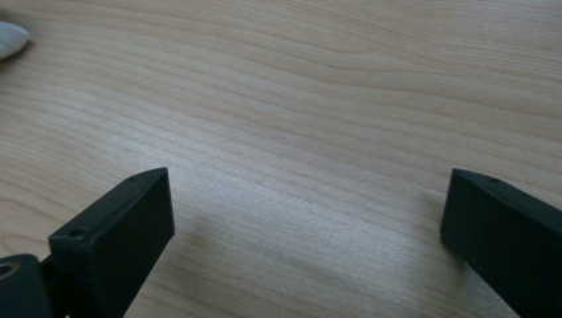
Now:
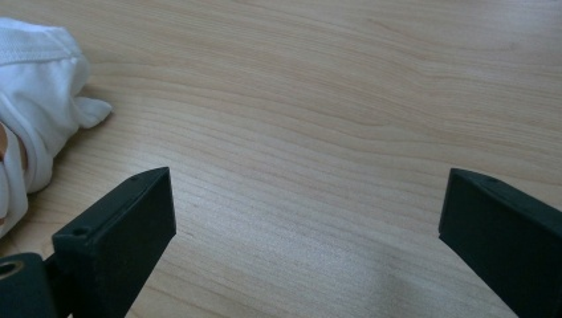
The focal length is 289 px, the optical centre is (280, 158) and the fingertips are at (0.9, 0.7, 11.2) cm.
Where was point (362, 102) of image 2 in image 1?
[339, 26]
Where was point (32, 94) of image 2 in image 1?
out of view
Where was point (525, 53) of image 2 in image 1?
out of view
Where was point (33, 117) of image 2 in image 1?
out of view
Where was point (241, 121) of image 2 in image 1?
[190, 50]
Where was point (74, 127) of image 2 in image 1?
out of view
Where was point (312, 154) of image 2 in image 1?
[273, 87]
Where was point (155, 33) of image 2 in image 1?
out of view
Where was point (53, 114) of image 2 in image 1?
out of view
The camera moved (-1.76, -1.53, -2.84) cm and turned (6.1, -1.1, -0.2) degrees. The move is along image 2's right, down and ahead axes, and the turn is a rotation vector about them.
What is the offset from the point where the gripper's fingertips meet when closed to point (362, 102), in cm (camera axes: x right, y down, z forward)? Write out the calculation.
Same point in image 1: (339, 26)
Lens distortion: small
With the camera's turn undone = (339, 26) rotated by (-6.1, 1.1, 0.2) degrees = (343, 61)
Shift in y = 61 - 102 = -41 px
Pixels from centre = 61 - 158 = -97 px
Depth = (focal length * move down - pixels from centre * move ahead) / shift = (289 * (-1.53) - (-97) * (-2.84)) / (-41) = (-442.17 - 275.48) / (-41) = -717.65 / (-41) = 17.5 cm
Right of the camera = (x - centre x) * depth / focal length = (362 - 280) * 17.5 / 289 = 5.0 cm
Down from the camera = (y - centre y) * depth / focal length = (102 - 158) * 17.5 / 289 = -3.4 cm
Offset = (right, down, depth) - fingertips = (5.0, -3.4, 17.5) - (0.9, 0.7, 11.2) = (4.1, -4.1, 6.3) cm
Between the fingers? no
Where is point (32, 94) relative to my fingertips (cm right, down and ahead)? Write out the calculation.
Same point in image 1: out of view, so can't triangulate
Depth: about 14.3 cm
Right of the camera = (x - centre x) * depth / focal length = (32 - 280) * 14.3 / 289 = -12.3 cm
Down from the camera = (y - centre y) * depth / focal length = (94 - 158) * 14.3 / 289 = -3.2 cm
Offset = (right, down, depth) - fingertips = (-12.3, -3.2, 14.3) - (0.9, 0.7, 11.2) = (-13.2, -3.9, 3.1) cm
Between the fingers? no
